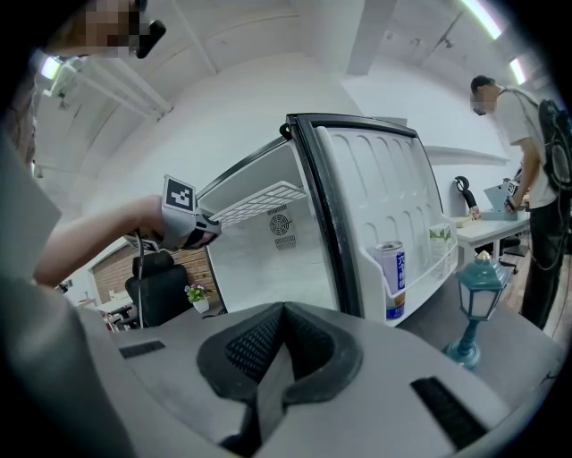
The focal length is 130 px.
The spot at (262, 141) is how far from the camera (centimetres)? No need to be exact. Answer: 87cm.
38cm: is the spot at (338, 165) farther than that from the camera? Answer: No.
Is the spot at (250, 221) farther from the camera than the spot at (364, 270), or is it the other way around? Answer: The spot at (250, 221).
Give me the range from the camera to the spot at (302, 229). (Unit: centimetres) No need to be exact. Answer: 48cm.
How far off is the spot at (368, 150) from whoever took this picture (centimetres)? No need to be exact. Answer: 23cm.
